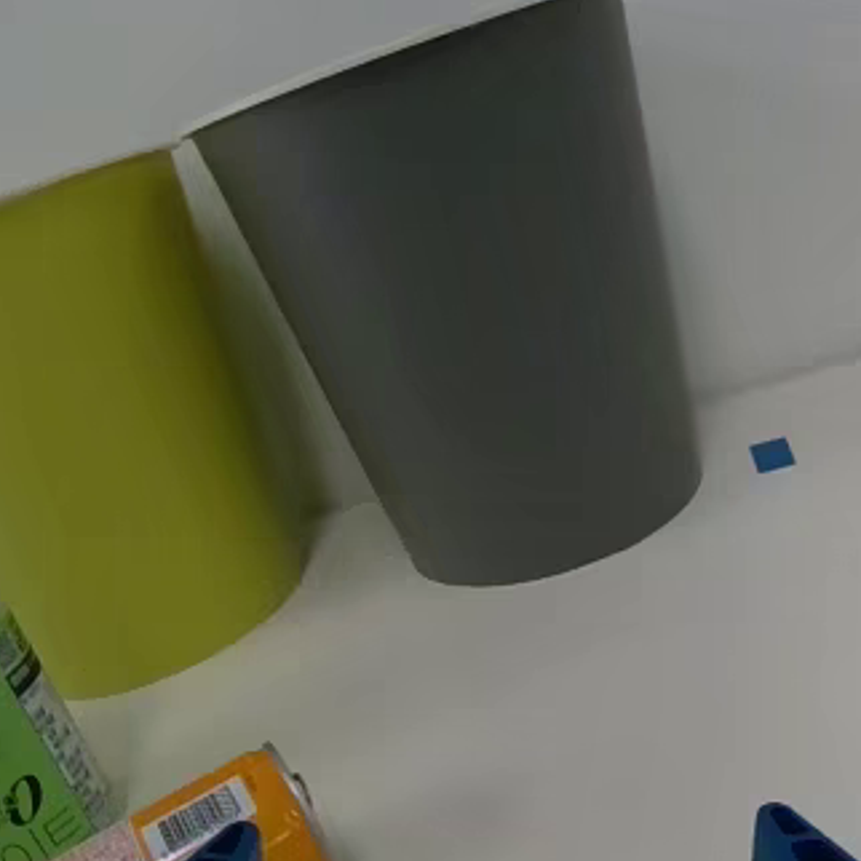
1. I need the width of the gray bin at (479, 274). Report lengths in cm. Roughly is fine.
Approximately 16 cm.
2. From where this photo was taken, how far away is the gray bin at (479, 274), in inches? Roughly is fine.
It's about 16 in away.
